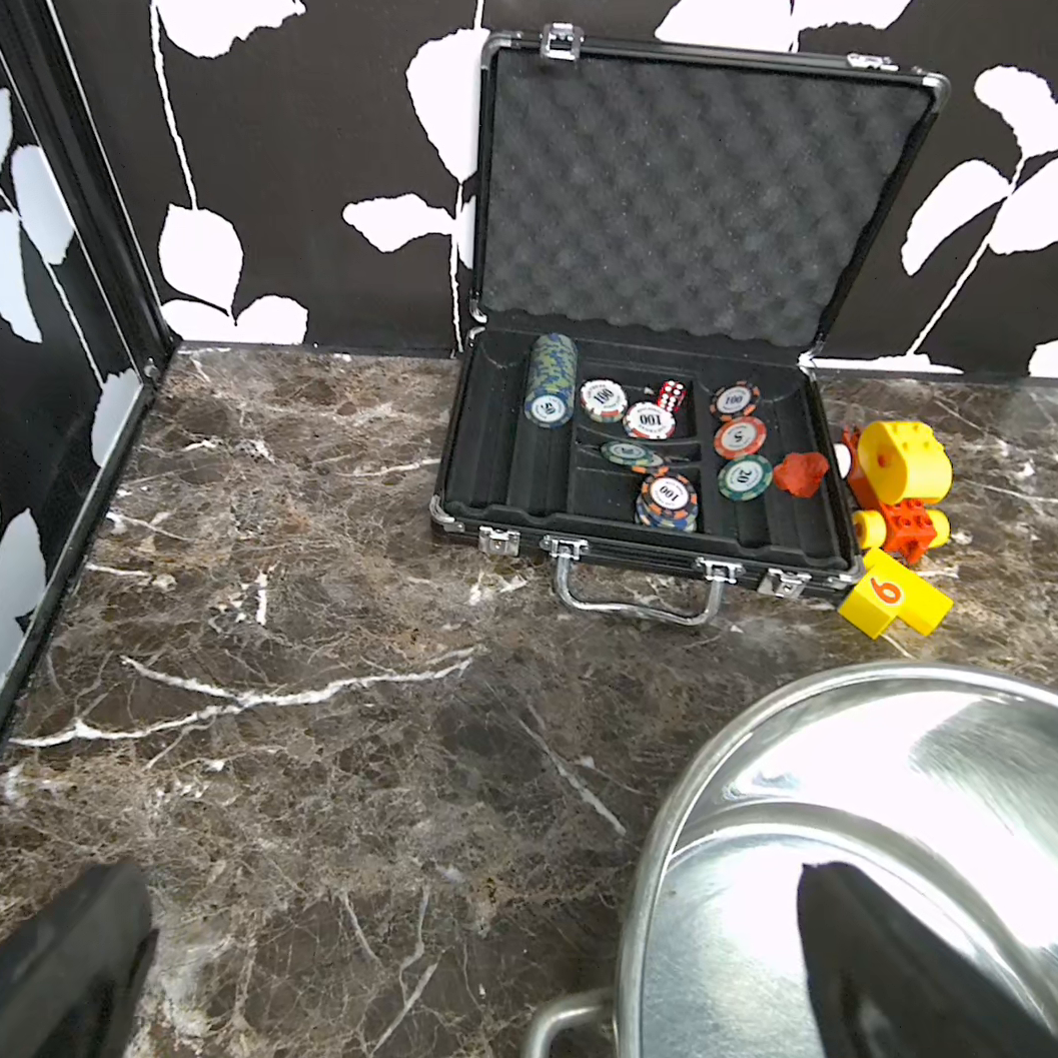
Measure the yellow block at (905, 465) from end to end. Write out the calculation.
Real span ~ 5.3 cm
Endpoints: (904, 422), (906, 499)
Apparent span = sqrt((906 - 904)**2 + (499 - 422)**2) = 77 px
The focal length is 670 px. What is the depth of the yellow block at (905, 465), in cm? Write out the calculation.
Depth = focal length * real span / apparent span = 670 * 5.3 / 77 = 46.1 cm
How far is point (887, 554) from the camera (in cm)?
49.4
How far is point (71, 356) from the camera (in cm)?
55.3
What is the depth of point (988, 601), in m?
0.481
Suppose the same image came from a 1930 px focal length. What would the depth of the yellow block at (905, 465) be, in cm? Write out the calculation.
Depth = focal length * real span / apparent span = 1930 * 5.3 / 77 = 132.8 cm
